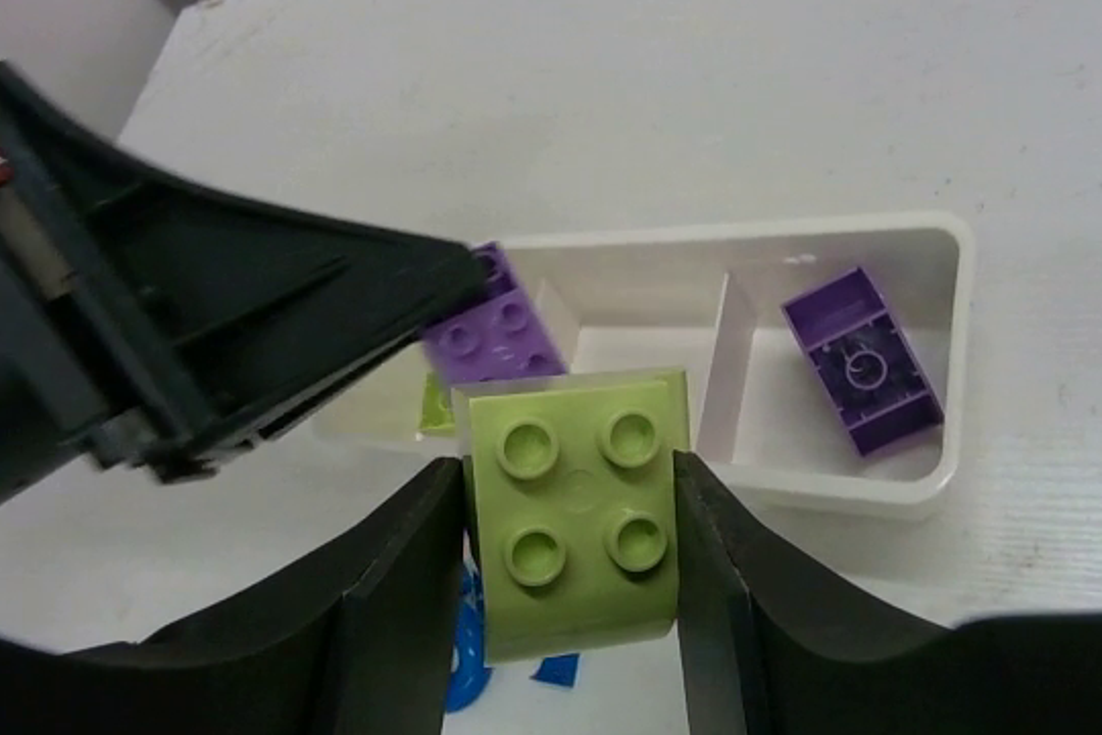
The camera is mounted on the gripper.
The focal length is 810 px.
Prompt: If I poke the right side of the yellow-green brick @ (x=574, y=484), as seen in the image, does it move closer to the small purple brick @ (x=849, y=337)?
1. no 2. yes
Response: 1.

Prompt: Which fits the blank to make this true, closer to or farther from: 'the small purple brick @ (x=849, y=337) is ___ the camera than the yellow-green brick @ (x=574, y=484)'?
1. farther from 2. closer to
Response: 1.

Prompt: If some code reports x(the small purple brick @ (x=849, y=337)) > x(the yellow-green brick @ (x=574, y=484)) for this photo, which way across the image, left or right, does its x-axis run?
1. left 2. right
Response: 2.

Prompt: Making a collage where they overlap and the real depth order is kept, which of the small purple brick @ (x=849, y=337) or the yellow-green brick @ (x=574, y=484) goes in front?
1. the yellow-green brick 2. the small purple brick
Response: 1.

